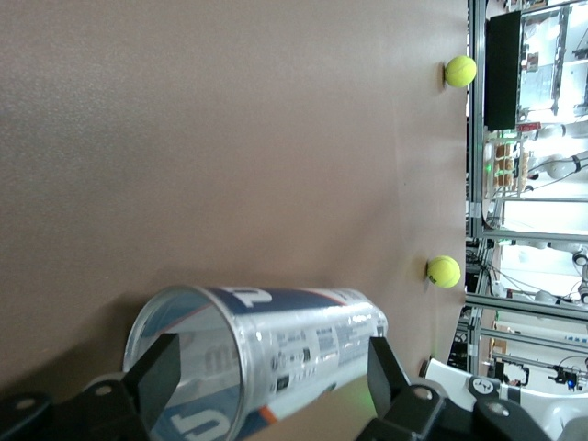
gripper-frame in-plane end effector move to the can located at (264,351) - Left by 0.4 centimetres / up by 0.9 centimetres
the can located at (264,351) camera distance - 15.2 centimetres
